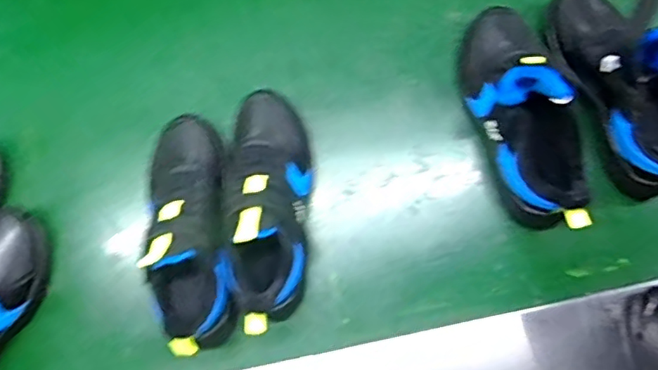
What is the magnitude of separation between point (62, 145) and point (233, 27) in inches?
10.49

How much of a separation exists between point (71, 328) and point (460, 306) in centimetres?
48.4

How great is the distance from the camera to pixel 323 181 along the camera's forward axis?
689mm

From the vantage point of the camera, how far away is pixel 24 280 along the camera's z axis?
2.065 feet

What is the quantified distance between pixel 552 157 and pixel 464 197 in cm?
11.8

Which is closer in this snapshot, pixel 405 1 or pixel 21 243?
pixel 21 243

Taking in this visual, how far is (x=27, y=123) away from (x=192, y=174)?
0.251 meters

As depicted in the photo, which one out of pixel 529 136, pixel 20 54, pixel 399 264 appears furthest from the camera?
pixel 20 54

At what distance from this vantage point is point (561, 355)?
0.647 metres

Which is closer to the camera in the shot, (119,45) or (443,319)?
(443,319)

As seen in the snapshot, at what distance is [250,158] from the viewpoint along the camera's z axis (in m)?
0.618

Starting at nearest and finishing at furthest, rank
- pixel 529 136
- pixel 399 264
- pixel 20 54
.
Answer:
pixel 529 136
pixel 399 264
pixel 20 54

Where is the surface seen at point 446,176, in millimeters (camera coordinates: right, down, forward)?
(145, -11, 678)

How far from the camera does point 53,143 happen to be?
70.3 cm

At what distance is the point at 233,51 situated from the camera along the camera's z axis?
70.8 centimetres

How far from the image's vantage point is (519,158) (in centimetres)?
59.9

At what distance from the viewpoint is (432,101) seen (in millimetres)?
690

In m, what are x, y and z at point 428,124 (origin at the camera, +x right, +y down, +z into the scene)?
(0.125, -0.076, 0.690)

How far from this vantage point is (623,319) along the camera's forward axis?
1.991 feet

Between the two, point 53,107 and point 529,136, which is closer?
point 529,136

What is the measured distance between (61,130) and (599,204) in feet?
2.193

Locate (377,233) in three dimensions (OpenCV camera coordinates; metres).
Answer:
(0.058, 0.058, 0.659)

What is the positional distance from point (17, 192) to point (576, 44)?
2.288 feet
